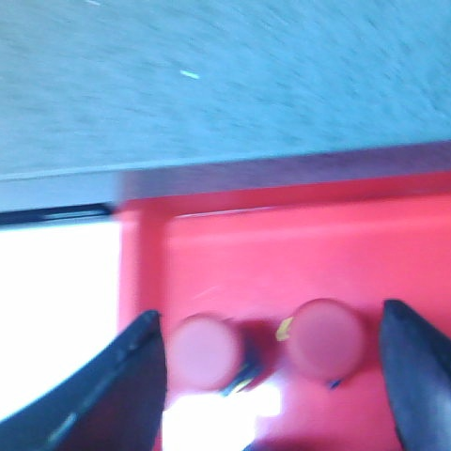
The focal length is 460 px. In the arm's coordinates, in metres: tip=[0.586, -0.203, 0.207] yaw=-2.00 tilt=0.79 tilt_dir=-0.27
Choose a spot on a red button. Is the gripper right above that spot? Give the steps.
Red button: at (327, 331)
Going straight down, the gripper lands at: (313, 375)
Offset right in the picture ≈ 0.009 m
Offset up in the picture ≈ 0.019 m
Picture right, in the arm's axes = (cos(yaw), sin(yaw)) = (cos(-2.00), sin(-2.00)) = (-0.416, -0.909)
Picture up, in the arm's axes = (-sin(yaw), cos(yaw)) = (0.909, -0.416)
Move = offset right × picture right + offset up × picture up = 0.009 × (-0.416, -0.909) + 0.019 × (0.909, -0.416) = (0.014, -0.016) m
Goal = tip + move = (0.586, -0.203) + (0.014, -0.016) = (0.600, -0.219) m
Length of the move = √(0.014² + (-0.016)²) = 0.021 m
Lined up (within 0.02 m)? 0.021 ≥ 0.02, so no
